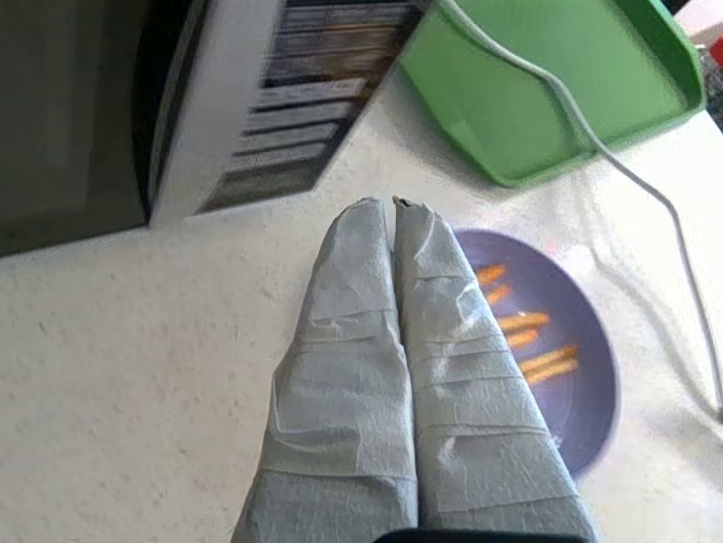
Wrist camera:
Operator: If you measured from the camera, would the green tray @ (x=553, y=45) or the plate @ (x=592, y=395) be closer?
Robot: the plate
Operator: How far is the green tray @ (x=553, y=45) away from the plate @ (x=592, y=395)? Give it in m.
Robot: 0.378 m
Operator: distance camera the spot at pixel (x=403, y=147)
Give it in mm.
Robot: 531 mm
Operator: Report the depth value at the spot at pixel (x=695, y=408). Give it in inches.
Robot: 21.8 in
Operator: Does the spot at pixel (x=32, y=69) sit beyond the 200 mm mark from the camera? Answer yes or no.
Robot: yes
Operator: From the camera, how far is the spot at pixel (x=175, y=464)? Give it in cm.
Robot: 36.6 cm
